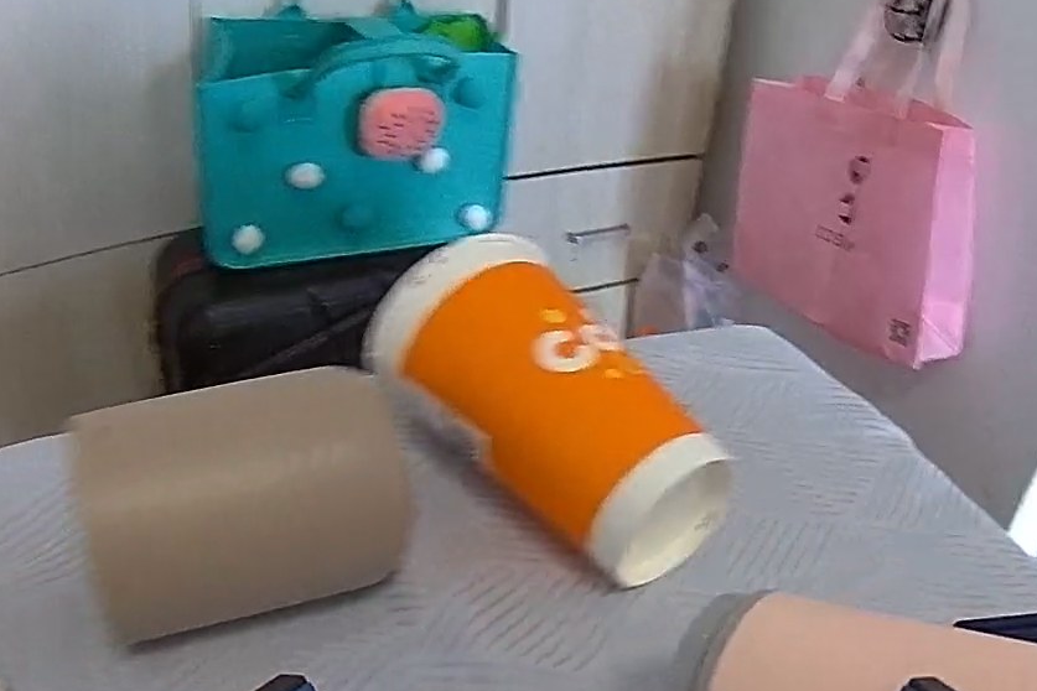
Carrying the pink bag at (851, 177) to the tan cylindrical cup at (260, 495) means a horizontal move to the left in the frame.
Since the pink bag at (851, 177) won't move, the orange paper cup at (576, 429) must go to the right in the image to meet it.
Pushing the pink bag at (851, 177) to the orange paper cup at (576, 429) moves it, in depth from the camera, closer
